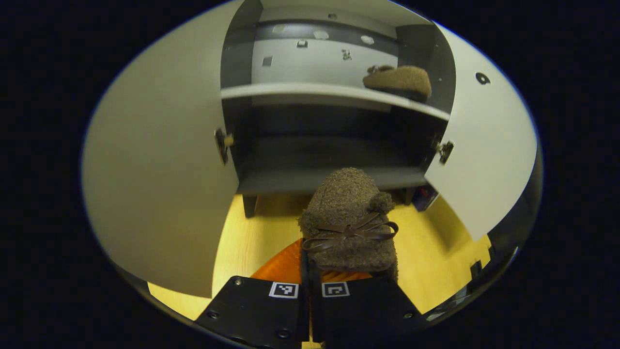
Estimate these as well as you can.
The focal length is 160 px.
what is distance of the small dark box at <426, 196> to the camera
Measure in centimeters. 32.8 cm
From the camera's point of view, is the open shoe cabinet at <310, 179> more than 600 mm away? no
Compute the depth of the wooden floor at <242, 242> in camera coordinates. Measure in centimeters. 28.6 cm
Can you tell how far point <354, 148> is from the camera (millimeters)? 414 mm
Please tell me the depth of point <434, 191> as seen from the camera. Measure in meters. 0.302 m
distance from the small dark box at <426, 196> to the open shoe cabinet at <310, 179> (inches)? 12.5 in
